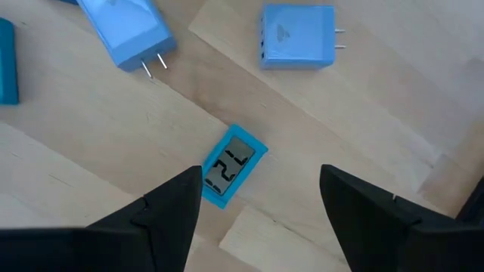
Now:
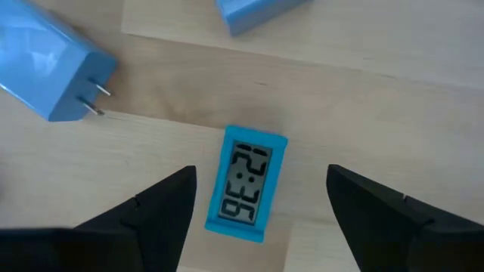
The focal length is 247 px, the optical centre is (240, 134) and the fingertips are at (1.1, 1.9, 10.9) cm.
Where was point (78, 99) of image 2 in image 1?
[141, 59]
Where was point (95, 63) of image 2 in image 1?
[167, 43]
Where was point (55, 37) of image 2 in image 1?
[151, 17]
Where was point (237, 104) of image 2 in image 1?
[243, 112]
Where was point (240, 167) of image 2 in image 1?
[229, 154]
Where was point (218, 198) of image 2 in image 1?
[206, 168]
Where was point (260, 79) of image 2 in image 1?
[264, 103]
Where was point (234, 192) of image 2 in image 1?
[219, 169]
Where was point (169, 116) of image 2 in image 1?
[194, 100]
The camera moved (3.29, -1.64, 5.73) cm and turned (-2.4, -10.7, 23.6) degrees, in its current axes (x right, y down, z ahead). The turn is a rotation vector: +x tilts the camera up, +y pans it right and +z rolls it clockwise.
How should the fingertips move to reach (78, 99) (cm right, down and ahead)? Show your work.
In image 1: (141, 59)
Lens distortion: small
Corrected for the turn = (141, 59) rotated by (2.4, 10.7, -23.6) degrees = (167, 88)
Disparity in x = 167 - 78 = 89 px
Pixels from centre = 167 - 240 = -73 px
Depth = (focal length * move right - pixels from centre * move ahead) / disparity = (247 * 3.29 - (-73) * 5.73) / 89 = (812.63 - (-418.29)) / 89 = 1230.92 / 89 = 13.8 cm
Right of the camera ~ -9.2 cm
Down from the camera ~ -2.0 cm
From the fingertips = (right, down, depth) - fingertips = (-9.2, -2.0, 13.8) - (1.1, 1.9, 10.9) = (-10.3, -3.9, 2.9) cm
Between the fingers? no
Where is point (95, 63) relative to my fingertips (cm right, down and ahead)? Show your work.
In image 1: (167, 43)
Lens distortion: small
Corrected for the turn = (167, 43) rotated by (2.4, 10.7, -23.6) degrees = (182, 63)
Disparity in x = 182 - 95 = 87 px
Pixels from centre = 182 - 240 = -58 px
Depth = (focal length * move right - pixels from centre * move ahead) / disparity = (247 * 3.29 - (-58) * 5.73) / 87 = (812.63 - (-332.34)) / 87 = 1144.97 / 87 = 13.2 cm
Right of the camera = (x - centre x) * depth / focal length = (95 - 240) * 13.2 / 247 = -7.7 cm
Down from the camera = (y - centre y) * depth / focal length = (63 - 134) * 13.2 / 247 = -3.8 cm
From the fingertips = (right, down, depth) - fingertips = (-7.7, -3.8, 13.2) - (1.1, 1.9, 10.9) = (-8.8, -5.7, 2.3) cm
Between the fingers? no
